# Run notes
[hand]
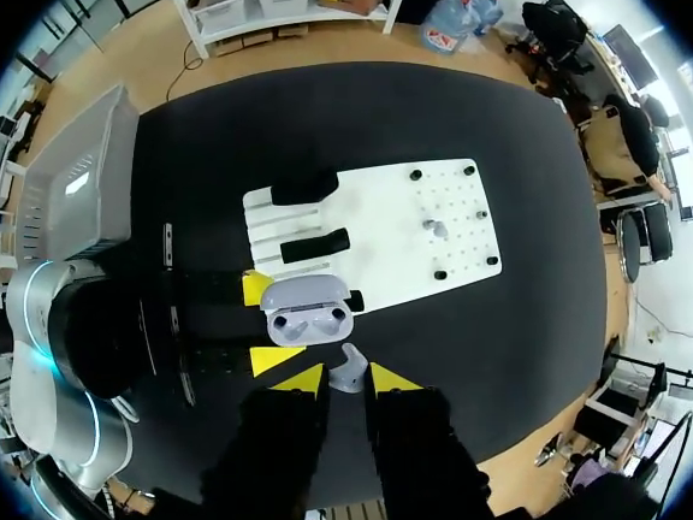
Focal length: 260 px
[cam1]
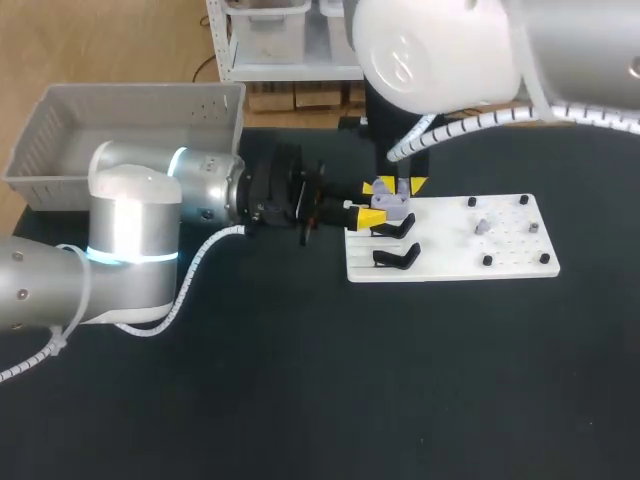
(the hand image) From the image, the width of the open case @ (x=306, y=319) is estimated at 0.047 m.
